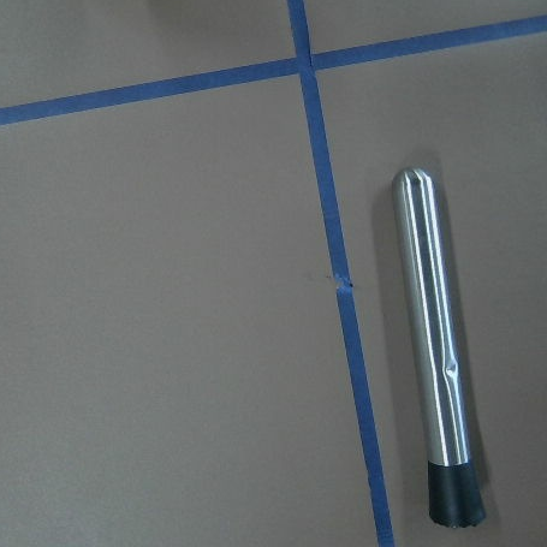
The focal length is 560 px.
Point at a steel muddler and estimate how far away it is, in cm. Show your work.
Position in the image: (438, 354)
Edges: (413, 350), (460, 345)
Apparent size = √((460 - 413)² + (350 - 345)²) = 47 px
Physical size ≈ 2.7 cm
Distance = focal length · physical size / apparent size = 560 · 2.7 / 47 = 32.2 cm
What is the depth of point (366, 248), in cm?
34.5
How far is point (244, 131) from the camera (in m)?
0.343
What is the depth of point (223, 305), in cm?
34.6
